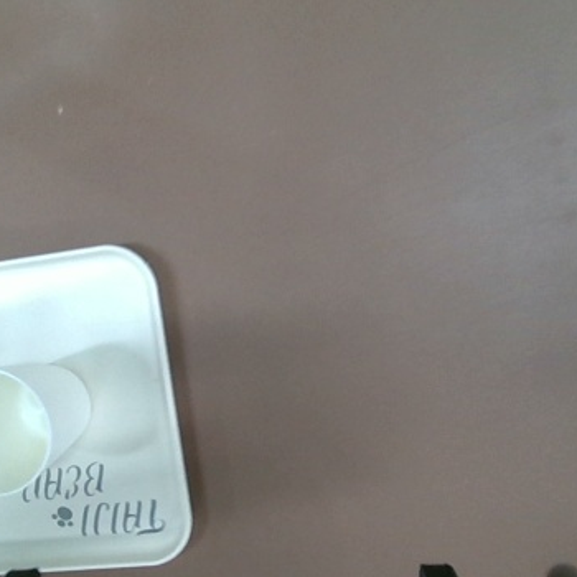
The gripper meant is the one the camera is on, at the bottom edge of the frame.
How much more must the gripper move forward for its fingers to be level with the cup at (x=2, y=422)?

Around 27.1 centimeters

Must the jaws be moved left so they line up with the cup at (x=2, y=422)?

Yes

